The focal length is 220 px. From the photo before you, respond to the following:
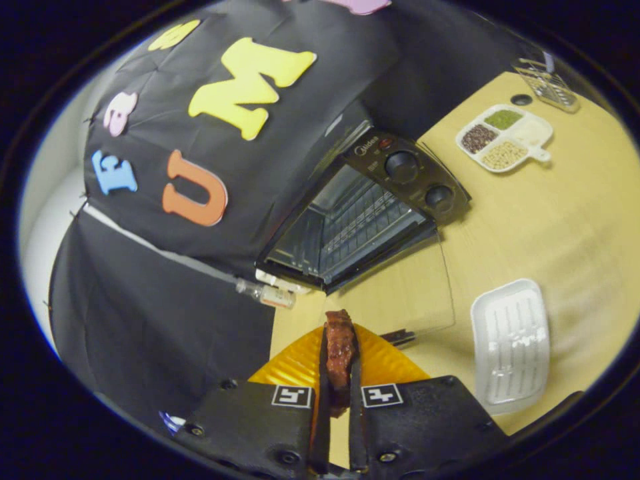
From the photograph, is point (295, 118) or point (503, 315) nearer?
point (503, 315)

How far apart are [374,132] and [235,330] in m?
0.960

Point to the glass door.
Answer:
(415, 287)

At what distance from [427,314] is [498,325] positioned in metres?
0.106

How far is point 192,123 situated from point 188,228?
1.653ft

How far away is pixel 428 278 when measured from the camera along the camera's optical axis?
0.275 metres

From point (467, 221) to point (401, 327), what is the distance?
0.659 feet

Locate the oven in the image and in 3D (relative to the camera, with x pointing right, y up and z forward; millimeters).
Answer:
(360, 214), at (82, 60, 431)

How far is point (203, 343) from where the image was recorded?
725mm

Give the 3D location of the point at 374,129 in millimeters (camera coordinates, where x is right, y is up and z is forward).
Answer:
(49, 121, 174)

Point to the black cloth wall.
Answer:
(161,320)

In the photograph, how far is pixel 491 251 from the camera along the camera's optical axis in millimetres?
201

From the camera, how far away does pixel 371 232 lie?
14.66 inches

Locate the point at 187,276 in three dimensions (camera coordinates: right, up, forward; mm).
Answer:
(-643, -194, 876)

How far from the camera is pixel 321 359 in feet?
0.306

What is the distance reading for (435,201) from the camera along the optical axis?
0.740 ft

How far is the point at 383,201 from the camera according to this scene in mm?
384

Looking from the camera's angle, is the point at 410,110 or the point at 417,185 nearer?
the point at 417,185

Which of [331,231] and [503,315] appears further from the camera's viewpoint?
[331,231]

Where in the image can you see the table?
(573, 220)

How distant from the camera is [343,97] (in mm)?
422
